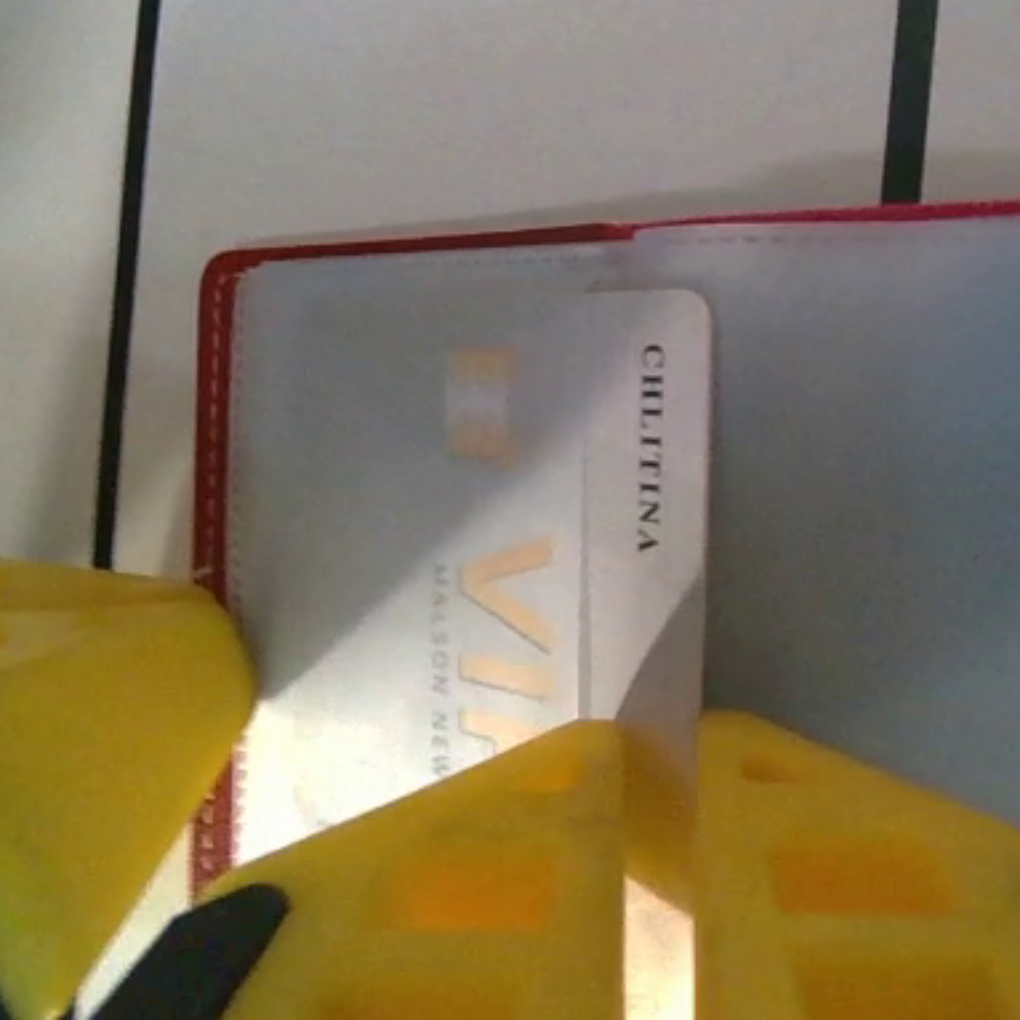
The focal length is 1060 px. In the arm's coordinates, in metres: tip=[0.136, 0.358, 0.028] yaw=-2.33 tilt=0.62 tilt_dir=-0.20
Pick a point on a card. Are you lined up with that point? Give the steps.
Card: at (552, 515)
Spot straight below the gripper: (701, 740)
Error right in the picture ≈ -0.014 m
Error up in the picture ≈ 0.023 m
Picture right, in the arm's axes = (cos(yaw), sin(yaw)) = (cos(-2.33), sin(-2.33)) = (-0.688, -0.725)
Picture up, in the arm's axes = (-sin(yaw), cos(yaw)) = (0.725, -0.688)
Move = error right × picture right + error up × picture up = -0.014 × (-0.688, -0.725) + 0.023 × (0.725, -0.688) = (0.026, -0.006) m
Goal = tip + move = (0.136, 0.358) + (0.026, -0.006) = (0.162, 0.352) m
Distance to move = √(0.026² + (-0.006)²) = 0.027 m
Lined up (within 0.02 m)? 0.027 ≥ 0.02, so no
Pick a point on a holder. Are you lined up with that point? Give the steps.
Holder: at (978, 488)
Spot straight below the gripper: (701, 740)
Error right in the picture ≈ 0.028 m
Error up in the picture ≈ 0.026 m
Picture right, in the arm's axes = (cos(yaw), sin(yaw)) = (cos(-2.33), sin(-2.33)) = (-0.688, -0.725)
Picture up, in the arm's axes = (-sin(yaw), cos(yaw)) = (0.725, -0.688)
Move = error right × picture right + error up × picture up = 0.028 × (-0.688, -0.725) + 0.026 × (0.725, -0.688) = (0.000, -0.038) m
Goal = tip + move = (0.136, 0.358) + (0.000, -0.038) = (0.136, 0.320) m
Distance to move = √(0.000² + (-0.038)²) = 0.038 m
Lined up (within 0.02 m)? 0.038 ≥ 0.02, so no
